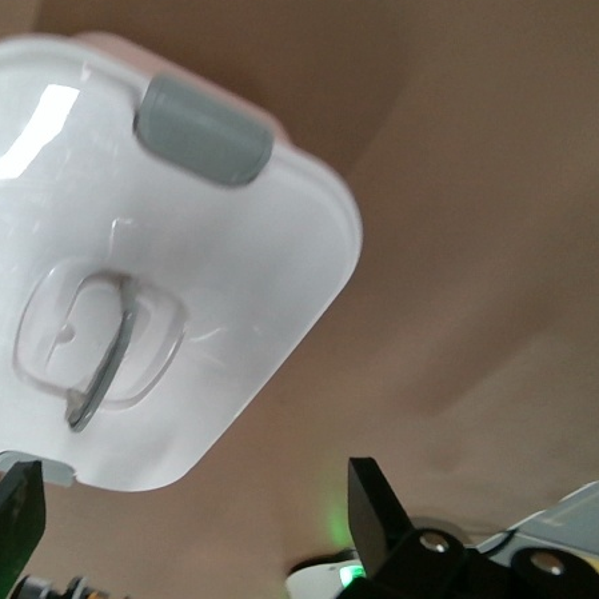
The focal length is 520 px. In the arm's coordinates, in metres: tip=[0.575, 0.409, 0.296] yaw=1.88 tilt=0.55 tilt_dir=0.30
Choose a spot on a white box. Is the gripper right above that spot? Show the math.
White box: at (200, 239)
Where the gripper would land: (207, 227)
Gap right in the image ≈ -0.004 m
Gap up in the image ≈ -0.008 m
Image right, in the arm's axes = (cos(yaw), sin(yaw)) = (cos(1.88), sin(1.88)) = (-0.304, 0.953)
Image up, in the arm's axes = (-sin(yaw), cos(yaw)) = (-0.953, -0.304)
Move = gap right × image right + gap up × image up = -0.004 × (-0.304, 0.953) + (-0.008) × (-0.953, -0.304) = (0.009, -0.001) m
Goal = tip + move = (0.575, 0.409) + (0.009, -0.001) = (0.584, 0.408) m
Distance to move = √(0.009² + (-0.001)²) = 0.009 m
Lined up (within 0.02 m)? 0.009 < 0.02, so yes
